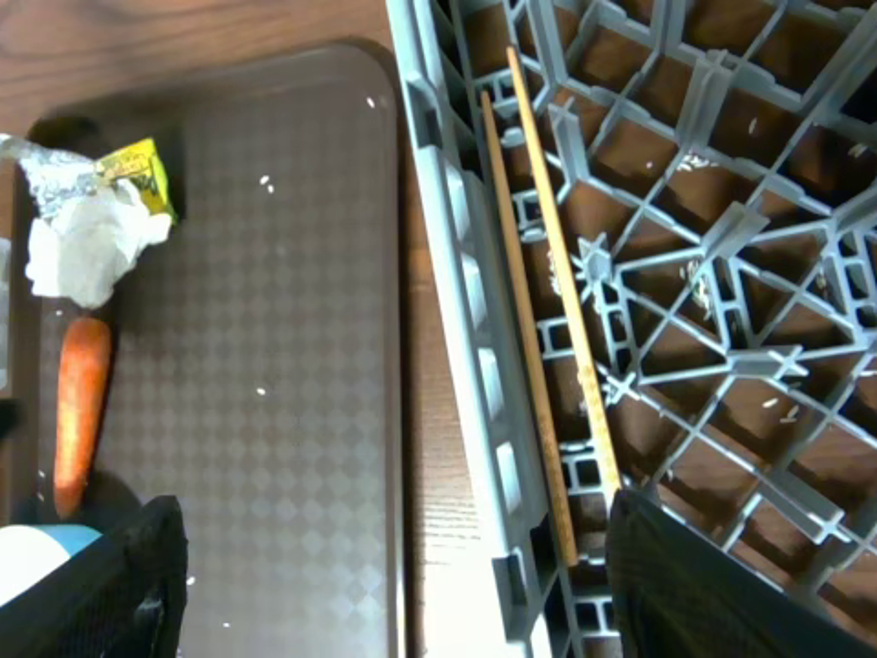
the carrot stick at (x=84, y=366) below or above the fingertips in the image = above
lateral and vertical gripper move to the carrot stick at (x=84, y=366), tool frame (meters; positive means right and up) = (-0.21, -0.11)
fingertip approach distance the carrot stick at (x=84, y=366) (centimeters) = 27
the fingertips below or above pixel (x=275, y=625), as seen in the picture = above
